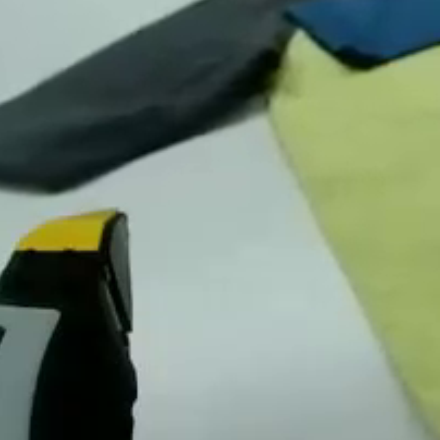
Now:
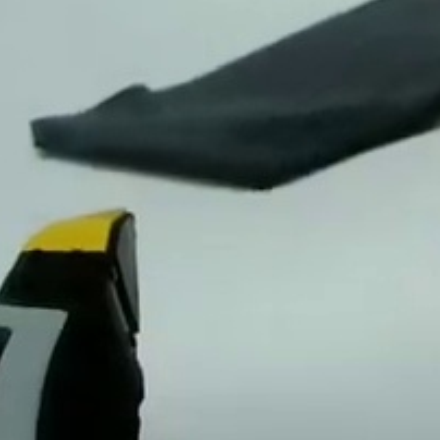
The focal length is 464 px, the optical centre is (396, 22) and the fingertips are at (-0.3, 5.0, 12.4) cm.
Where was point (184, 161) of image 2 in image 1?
[8, 171]
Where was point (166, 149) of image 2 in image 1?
out of view
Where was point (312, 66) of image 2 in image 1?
[117, 75]
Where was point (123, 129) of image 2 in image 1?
out of view
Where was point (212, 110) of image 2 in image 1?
[31, 122]
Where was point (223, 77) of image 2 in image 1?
[43, 90]
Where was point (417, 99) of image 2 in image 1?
[192, 101]
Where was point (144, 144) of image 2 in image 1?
out of view
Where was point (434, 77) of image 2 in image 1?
[214, 78]
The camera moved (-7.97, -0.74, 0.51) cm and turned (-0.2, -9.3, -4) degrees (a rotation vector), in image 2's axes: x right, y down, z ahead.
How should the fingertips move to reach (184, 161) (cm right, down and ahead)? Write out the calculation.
In image 1: (8, 171)
Lens distortion: too large to triangulate
Depth ~ 22.1 cm
Right of the camera ~ -11.3 cm
Down from the camera ~ 7.4 cm
From the fingertips = (right, down, depth) - fingertips = (-11.3, 7.4, 22.1) - (-0.3, 5.0, 12.4) = (-11.0, 2.4, 9.7) cm
Is that point where the fingertips would close? no
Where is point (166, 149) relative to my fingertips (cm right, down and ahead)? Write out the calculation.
In image 1: out of view, so can't triangulate
Depth ~ 22.3 cm
Right of the camera ~ -12.5 cm
Down from the camera ~ 6.9 cm
From the fingertips = (right, down, depth) - fingertips = (-12.5, 6.9, 22.3) - (-0.3, 5.0, 12.4) = (-12.2, 1.9, 9.9) cm
Is that point where the fingertips would close? no
